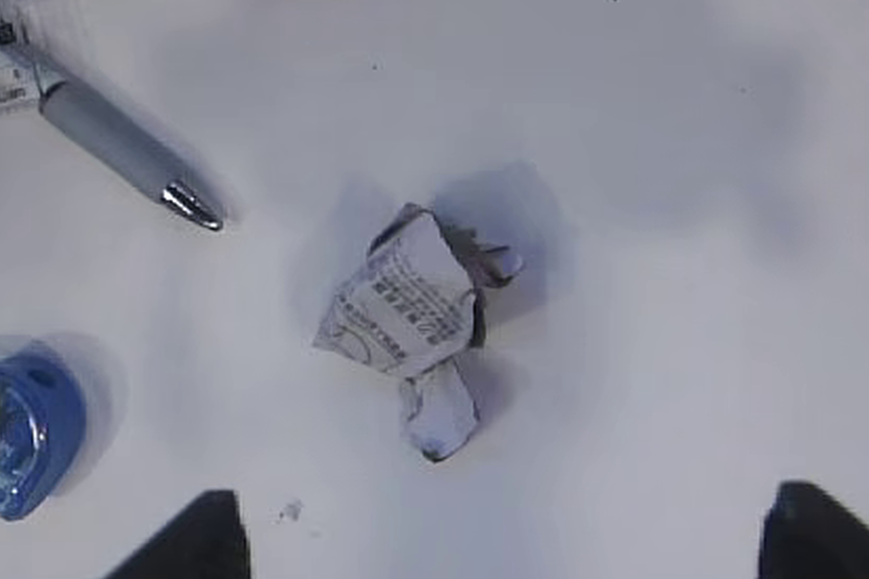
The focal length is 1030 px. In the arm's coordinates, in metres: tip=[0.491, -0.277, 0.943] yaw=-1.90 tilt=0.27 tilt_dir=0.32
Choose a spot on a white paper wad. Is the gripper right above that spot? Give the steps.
White paper wad: pixel (409, 329)
Spot straight below the gripper: (582, 274)
Offset right in the picture ≈ -0.043 m
Offset up in the picture ≈ -0.011 m
Picture right, in the arm's axes = (cos(yaw), sin(yaw)) = (cos(-1.90), sin(-1.90)) = (-0.323, -0.946)
Picture up, in the arm's axes = (-sin(yaw), cos(yaw)) = (0.946, -0.323)
Move = offset right × picture right + offset up × picture up = -0.043 × (-0.323, -0.946) + (-0.011) × (0.946, -0.323) = (0.003, 0.044) m
New position = tip + move = (0.491, -0.277) + (0.003, 0.044) = (0.494, -0.233) m
Length of the move = √(0.003² + 0.044²) = 0.044 m
Lined up (within 0.02 m)? 0.044 ≥ 0.02, so no
